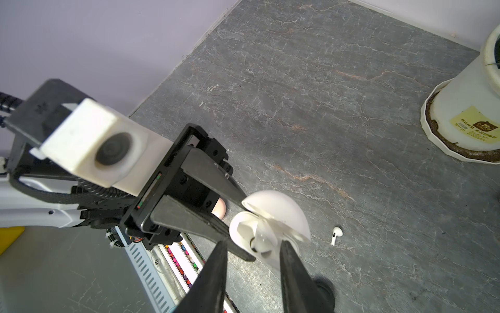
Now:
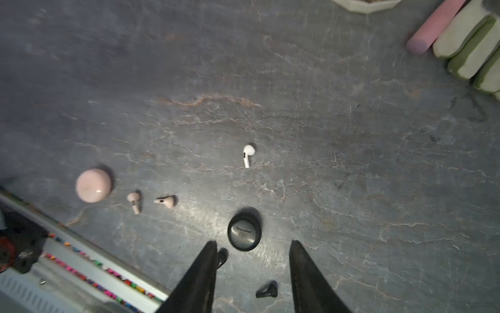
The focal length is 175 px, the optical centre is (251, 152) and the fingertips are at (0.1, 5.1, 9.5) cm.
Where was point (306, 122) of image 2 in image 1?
[391, 228]
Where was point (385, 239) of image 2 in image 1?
out of view
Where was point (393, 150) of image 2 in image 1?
[475, 288]
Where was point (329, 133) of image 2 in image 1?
[411, 246]
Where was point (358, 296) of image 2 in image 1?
out of view
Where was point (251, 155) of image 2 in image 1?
[338, 236]
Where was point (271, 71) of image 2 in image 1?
[368, 176]
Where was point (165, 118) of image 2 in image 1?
[276, 180]
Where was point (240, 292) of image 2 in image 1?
out of view
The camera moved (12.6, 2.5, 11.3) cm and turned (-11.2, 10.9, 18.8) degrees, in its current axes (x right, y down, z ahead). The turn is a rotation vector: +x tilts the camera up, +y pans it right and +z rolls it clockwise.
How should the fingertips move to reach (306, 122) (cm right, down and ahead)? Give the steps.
Same point in image 1: (391, 228)
Lens distortion: small
Corrected for the turn = (391, 228) rotated by (11.2, -10.9, -18.8) degrees = (348, 148)
Parallax in x = 348 - 306 = 42 px
Pixels from centre = 348 - 251 = 97 px
Depth = (focal length * move right - pixels from centre * move ahead) / parallax = (175 * 12.6 - 97 * 11.3) / 42 = (2205 - 1096.1) / 42 = 1108.9 / 42 = 26.4 cm
Right of the camera: about 8.3 cm
Down from the camera: about -4.1 cm
From the fingertips = (right, down, depth) - fingertips = (8.3, -4.1, 26.4) - (0.1, 5.1, 9.5) = (8.2, -9.2, 16.9) cm
Between the fingers? no
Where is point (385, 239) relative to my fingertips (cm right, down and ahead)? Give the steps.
Same point in image 1: out of view, so can't triangulate
Depth by eye: about 24.6 cm
Right of the camera: about 18.8 cm
Down from the camera: about 11.5 cm
From the fingertips = (right, down, depth) - fingertips = (18.8, 11.5, 24.6) - (0.1, 5.1, 9.5) = (18.7, 6.4, 15.1) cm
Between the fingers? no
